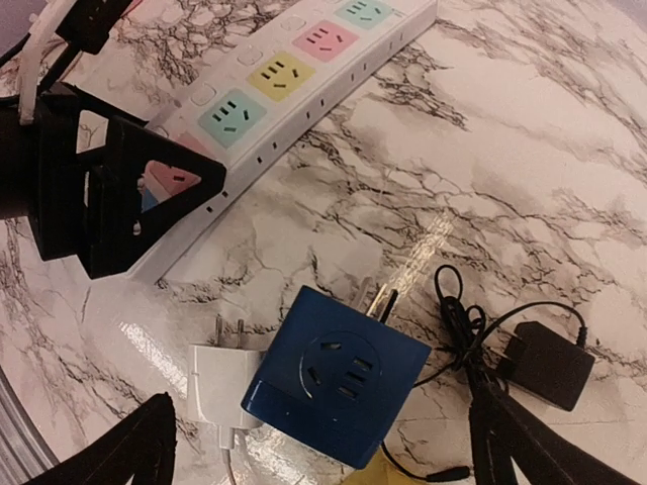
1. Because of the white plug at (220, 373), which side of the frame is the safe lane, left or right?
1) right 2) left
1
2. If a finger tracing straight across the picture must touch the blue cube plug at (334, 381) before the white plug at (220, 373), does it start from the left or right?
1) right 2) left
1
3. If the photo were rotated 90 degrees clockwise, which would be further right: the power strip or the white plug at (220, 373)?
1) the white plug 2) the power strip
2
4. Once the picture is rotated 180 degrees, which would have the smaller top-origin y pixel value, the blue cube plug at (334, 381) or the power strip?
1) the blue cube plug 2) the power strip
1
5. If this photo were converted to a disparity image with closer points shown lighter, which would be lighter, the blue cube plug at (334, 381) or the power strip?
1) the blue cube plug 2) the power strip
1
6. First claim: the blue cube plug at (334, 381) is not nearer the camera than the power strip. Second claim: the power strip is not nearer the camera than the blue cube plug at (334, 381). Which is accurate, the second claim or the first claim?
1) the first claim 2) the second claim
2
